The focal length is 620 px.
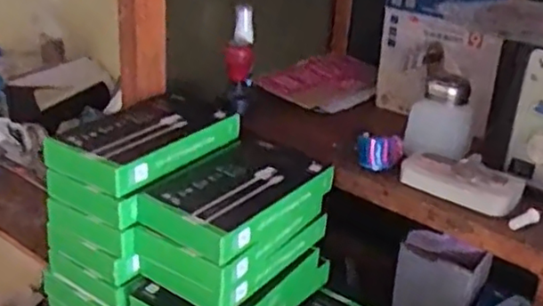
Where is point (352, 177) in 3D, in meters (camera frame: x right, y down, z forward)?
(0.074, 0.022, 0.567)

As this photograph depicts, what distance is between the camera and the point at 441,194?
52.5 centimetres

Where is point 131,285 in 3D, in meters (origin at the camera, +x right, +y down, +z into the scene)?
(-0.117, 0.111, 0.524)

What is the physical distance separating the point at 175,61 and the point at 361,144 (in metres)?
0.532

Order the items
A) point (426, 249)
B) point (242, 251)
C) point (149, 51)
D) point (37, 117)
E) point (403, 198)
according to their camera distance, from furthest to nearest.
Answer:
point (37, 117), point (426, 249), point (149, 51), point (403, 198), point (242, 251)

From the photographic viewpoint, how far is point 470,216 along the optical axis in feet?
1.679

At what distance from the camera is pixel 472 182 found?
1.685 feet

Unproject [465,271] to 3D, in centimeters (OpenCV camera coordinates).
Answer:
(23.0, 14.1, 74.0)

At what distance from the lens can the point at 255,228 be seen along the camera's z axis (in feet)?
1.612

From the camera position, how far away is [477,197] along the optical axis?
0.506 metres

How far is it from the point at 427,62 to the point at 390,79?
0.049 meters

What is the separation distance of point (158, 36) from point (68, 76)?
62.6 cm

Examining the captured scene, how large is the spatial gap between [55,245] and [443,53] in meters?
0.421

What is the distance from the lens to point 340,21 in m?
0.854

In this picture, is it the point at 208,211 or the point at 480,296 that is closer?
the point at 208,211

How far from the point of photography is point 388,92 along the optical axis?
0.693 metres

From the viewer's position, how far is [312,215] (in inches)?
22.66

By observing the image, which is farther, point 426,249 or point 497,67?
point 426,249

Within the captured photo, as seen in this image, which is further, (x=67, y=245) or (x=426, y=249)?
(x=426, y=249)

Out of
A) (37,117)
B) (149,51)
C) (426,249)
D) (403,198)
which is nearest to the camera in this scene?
(403,198)

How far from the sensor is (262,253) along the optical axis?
51.1 cm

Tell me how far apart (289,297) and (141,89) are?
0.246 metres

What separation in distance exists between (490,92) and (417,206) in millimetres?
168
